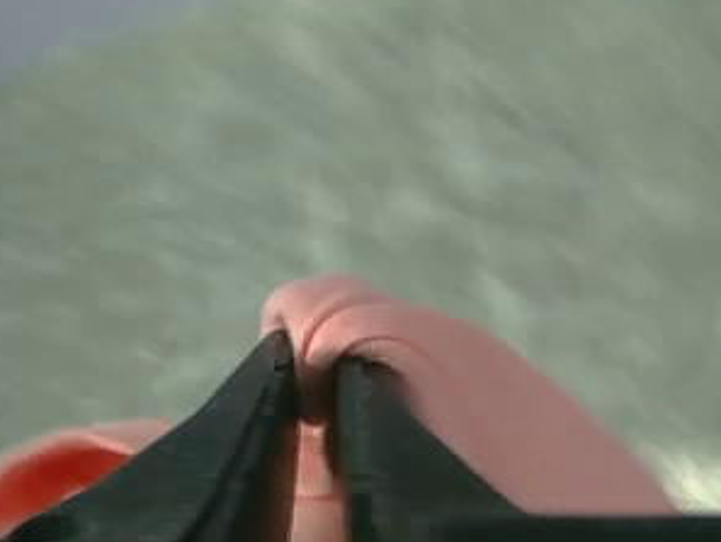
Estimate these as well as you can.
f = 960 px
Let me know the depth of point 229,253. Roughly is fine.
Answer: 63 cm.
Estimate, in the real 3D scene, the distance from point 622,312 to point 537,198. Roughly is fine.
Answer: 8 cm.
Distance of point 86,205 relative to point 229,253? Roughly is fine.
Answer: 16 cm.
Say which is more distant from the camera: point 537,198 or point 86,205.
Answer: Point 86,205.
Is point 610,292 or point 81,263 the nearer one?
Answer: Point 610,292.
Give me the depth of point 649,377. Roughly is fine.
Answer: 45 cm.
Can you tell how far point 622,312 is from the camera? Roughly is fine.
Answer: 46 cm.
